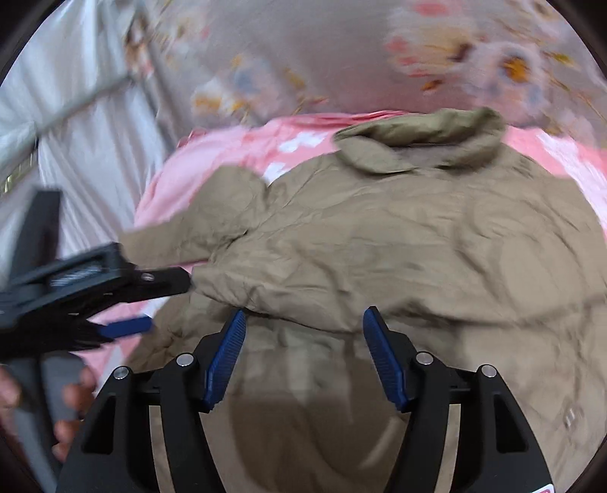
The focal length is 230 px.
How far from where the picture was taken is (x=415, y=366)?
69mm

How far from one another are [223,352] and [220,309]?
0.444ft

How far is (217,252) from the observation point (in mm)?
290

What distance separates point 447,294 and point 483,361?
0.190ft

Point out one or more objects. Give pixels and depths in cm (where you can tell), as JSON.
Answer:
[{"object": "jacket", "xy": [379, 243], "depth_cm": 19.8}, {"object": "pale satin curtain", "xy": [68, 152]}, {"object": "folded sleeve", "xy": [304, 296], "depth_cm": 18.0}]

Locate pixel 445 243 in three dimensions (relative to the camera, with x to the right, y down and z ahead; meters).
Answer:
(0.123, -0.010, 0.179)

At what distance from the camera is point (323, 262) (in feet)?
0.653

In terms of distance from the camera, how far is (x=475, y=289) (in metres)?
0.140

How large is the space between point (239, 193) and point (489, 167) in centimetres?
35.0

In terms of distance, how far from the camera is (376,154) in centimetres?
28.3

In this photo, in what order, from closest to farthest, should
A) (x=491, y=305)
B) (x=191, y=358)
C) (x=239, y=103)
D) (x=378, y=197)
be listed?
(x=191, y=358) → (x=491, y=305) → (x=378, y=197) → (x=239, y=103)

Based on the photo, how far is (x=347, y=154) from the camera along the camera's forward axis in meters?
0.304

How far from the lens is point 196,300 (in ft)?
0.743

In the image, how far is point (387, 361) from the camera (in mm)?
78

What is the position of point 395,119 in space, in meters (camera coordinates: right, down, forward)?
(0.131, -0.195, 0.281)

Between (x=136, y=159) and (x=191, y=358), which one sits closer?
(x=191, y=358)

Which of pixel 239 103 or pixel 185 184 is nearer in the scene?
pixel 185 184

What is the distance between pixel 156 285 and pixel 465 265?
0.224 m
